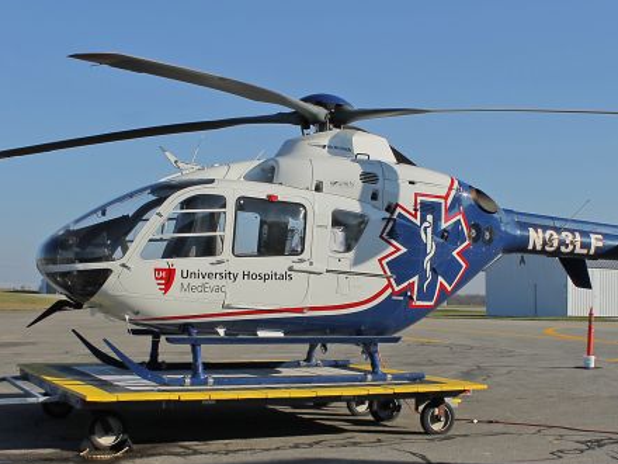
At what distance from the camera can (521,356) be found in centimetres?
2047

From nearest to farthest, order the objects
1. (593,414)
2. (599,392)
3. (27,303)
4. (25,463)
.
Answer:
(25,463) < (593,414) < (599,392) < (27,303)

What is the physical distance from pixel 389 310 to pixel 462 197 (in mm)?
1959

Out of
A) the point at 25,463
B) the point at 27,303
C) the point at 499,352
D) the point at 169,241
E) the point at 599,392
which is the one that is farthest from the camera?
the point at 27,303

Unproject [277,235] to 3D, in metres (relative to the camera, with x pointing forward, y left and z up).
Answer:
(9.91, 0.37, -0.04)

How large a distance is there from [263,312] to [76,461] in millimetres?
2826

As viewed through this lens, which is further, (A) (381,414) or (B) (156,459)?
(A) (381,414)

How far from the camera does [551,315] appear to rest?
58224 mm

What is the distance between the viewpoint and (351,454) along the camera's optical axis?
328 inches

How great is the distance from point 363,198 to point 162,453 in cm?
401

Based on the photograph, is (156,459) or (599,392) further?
(599,392)

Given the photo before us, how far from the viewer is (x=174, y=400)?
8143 millimetres

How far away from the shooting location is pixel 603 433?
9.73 metres

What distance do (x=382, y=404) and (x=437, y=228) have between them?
244 centimetres

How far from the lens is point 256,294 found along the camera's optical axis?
386 inches

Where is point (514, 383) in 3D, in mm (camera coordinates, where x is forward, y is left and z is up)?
(14760, -3685, -2706)

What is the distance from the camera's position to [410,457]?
26.9 feet

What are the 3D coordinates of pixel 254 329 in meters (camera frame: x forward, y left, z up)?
(9.97, 0.64, -1.16)

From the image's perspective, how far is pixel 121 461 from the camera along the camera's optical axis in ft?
26.0

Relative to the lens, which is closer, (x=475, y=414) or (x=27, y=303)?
(x=475, y=414)

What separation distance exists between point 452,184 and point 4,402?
654 cm

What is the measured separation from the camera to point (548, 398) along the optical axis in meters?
12.8

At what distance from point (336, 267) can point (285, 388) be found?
75.6 inches
